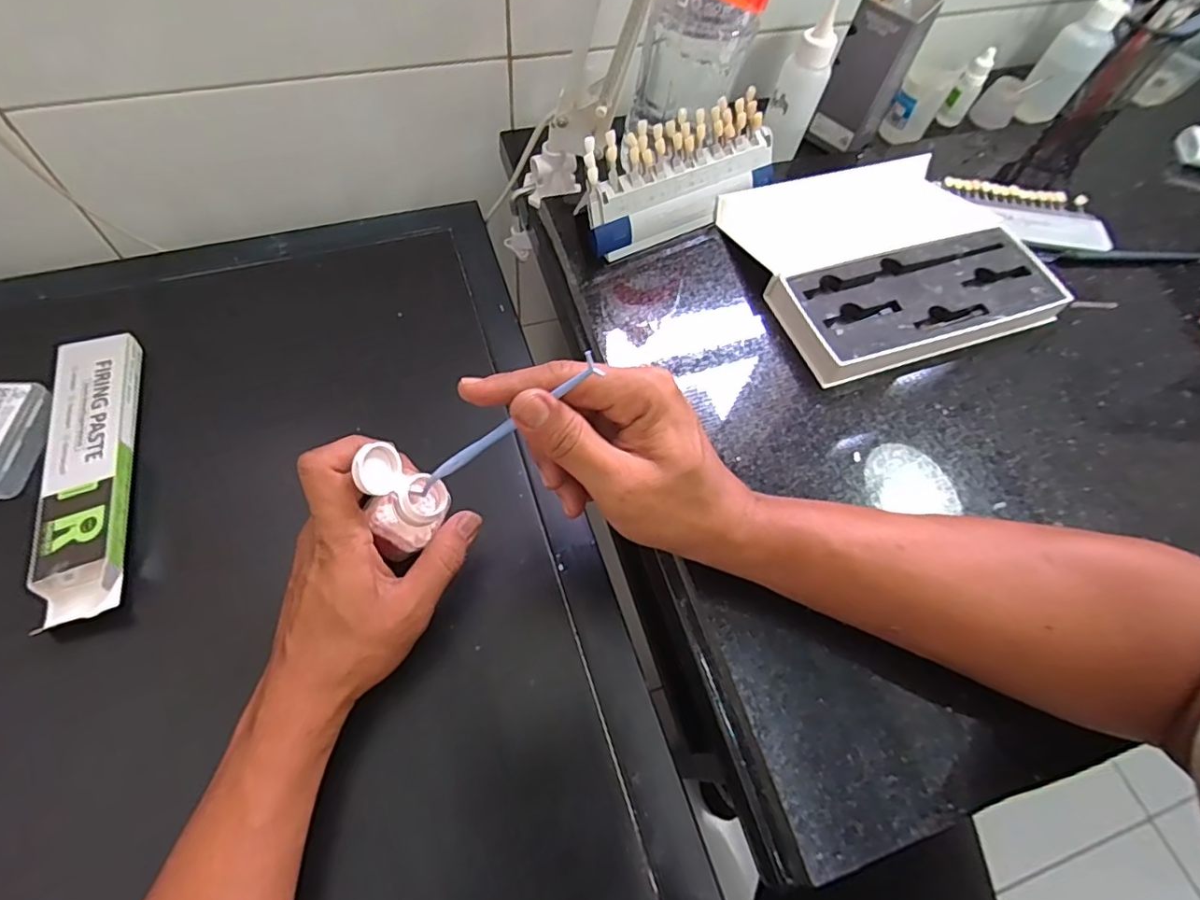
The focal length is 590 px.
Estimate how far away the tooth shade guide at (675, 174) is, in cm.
46.3
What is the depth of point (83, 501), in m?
0.396
